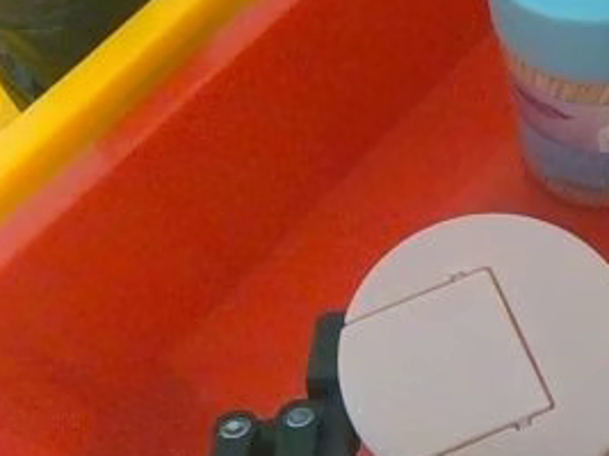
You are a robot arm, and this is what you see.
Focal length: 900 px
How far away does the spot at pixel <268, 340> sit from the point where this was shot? About 9.5 inches from the camera.
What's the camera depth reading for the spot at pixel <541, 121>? About 7.9 inches from the camera.
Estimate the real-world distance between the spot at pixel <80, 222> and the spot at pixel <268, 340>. Roughly 2.5 inches.
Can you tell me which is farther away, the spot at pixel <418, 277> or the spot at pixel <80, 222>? The spot at pixel <80, 222> is deeper.
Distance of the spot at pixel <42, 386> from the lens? Approximately 8.6 inches.
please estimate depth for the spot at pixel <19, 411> Estimated at 8.4 inches.
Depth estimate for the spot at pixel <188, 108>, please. Somewhere near 8.0 inches.
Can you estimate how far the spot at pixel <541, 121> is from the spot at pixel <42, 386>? Just about 5.1 inches.
